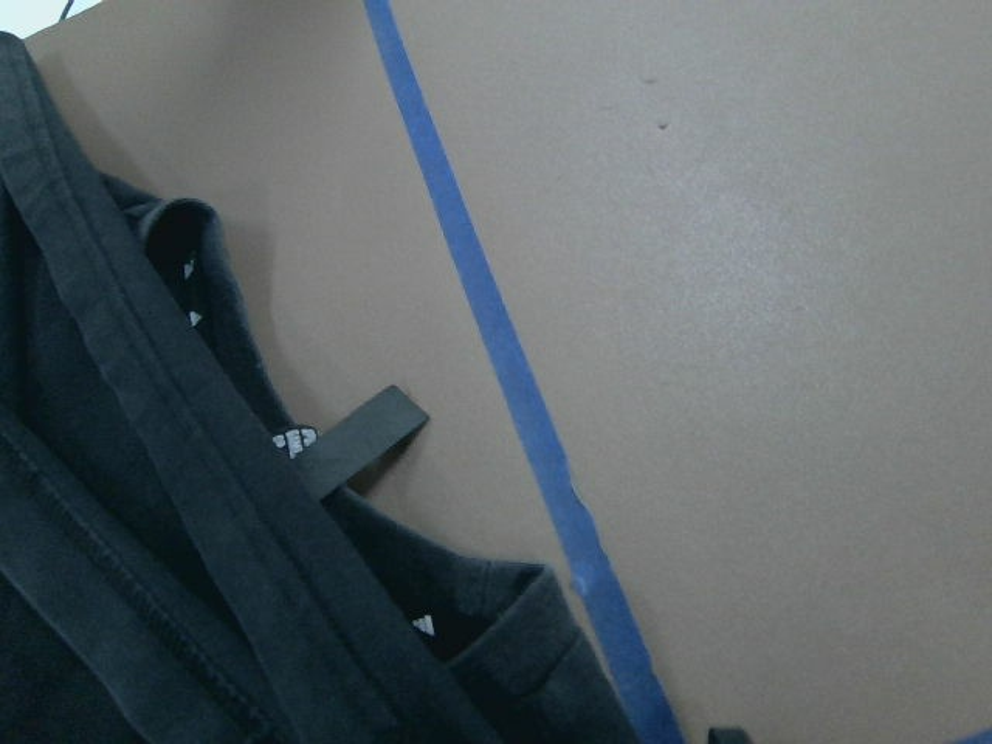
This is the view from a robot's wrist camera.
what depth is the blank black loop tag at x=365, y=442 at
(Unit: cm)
20.6
